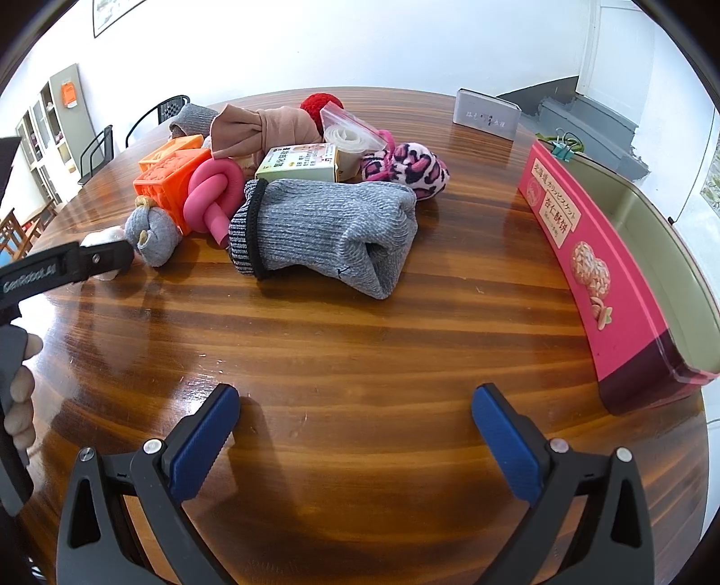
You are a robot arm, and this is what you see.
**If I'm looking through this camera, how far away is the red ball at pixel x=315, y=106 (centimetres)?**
The depth is 17.7 cm.

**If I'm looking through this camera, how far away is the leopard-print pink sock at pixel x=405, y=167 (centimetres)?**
The depth is 16.5 cm.

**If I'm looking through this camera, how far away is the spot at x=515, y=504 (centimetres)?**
The depth is 8.2 cm.

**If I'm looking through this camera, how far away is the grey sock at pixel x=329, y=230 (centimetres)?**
The depth is 11.7 cm.

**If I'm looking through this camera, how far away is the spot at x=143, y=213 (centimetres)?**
The depth is 14.4 cm.

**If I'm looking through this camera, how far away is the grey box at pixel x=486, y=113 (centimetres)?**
The depth is 31.8 cm.

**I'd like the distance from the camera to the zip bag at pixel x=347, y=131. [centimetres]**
The camera is 18.2 cm from the zip bag at pixel x=347, y=131.

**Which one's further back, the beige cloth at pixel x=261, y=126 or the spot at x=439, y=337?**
The beige cloth at pixel x=261, y=126 is the farther one.

